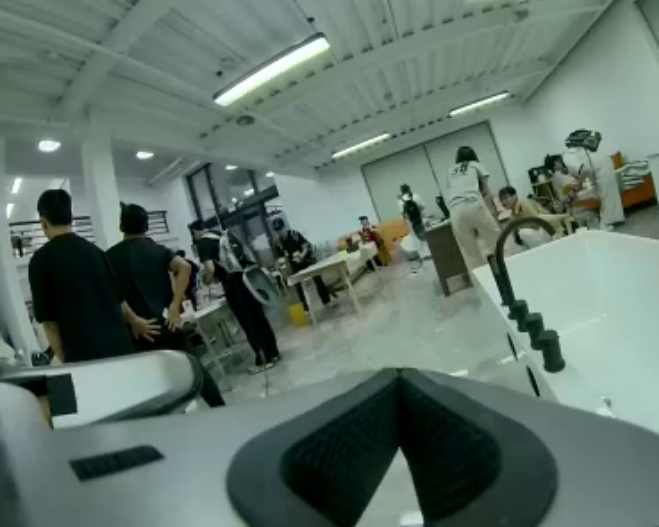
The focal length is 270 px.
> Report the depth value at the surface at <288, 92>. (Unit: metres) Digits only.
2.99
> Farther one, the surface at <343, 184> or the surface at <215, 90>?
surface at <343, 184>
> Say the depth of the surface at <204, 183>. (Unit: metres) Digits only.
5.79
